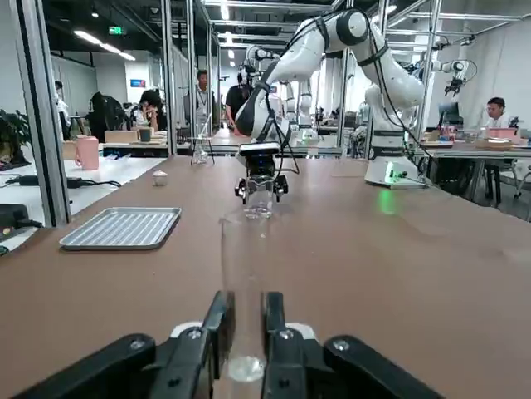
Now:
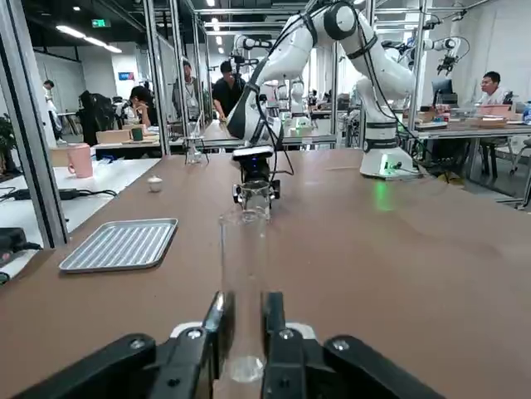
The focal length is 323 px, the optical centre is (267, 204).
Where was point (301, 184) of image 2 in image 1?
[306, 186]
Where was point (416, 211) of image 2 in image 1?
[421, 216]
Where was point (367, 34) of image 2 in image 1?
[379, 43]
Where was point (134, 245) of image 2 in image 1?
[136, 229]
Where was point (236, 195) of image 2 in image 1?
[239, 189]
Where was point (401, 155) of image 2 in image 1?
[407, 165]
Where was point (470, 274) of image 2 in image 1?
[475, 273]
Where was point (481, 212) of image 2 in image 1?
[486, 220]
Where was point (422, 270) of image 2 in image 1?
[426, 267]
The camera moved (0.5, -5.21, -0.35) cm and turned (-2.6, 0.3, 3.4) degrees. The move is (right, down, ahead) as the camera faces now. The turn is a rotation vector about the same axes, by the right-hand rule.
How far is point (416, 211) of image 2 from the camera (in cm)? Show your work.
Same point in image 1: (421, 216)
Lens distortion: small
Corrected for the turn = (421, 216) rotated by (2.6, -0.3, -3.4) degrees = (419, 192)
Disparity in y = 192 − 211 = -19 px
Pixels from centre = 192 − 204 = -12 px
Depth = (focal length × move down − pixels from centre × move ahead) ÷ disparity = (323 × (-5.21) − (-12) × (-0.35)) ÷ (-19) = (-1682.83 − 4.2) ÷ (-19) = -1687.03 ÷ (-19) = 88.8 cm
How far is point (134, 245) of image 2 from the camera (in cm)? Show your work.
Same point in image 1: (136, 229)
Lens distortion: small
Corrected for the turn = (136, 229) rotated by (2.6, -0.3, -3.4) degrees = (136, 222)
Disparity in y = 222 − 245 = -23 px
Pixels from centre = 222 − 204 = 18 px
Depth = (focal length × move down − pixels from centre × move ahead) ÷ disparity = (323 × (-5.21) − 18 × (-0.35)) ÷ (-23) = (-1682.83 − (-6.3)) ÷ (-23) = -1676.53 ÷ (-23) = 72.9 cm
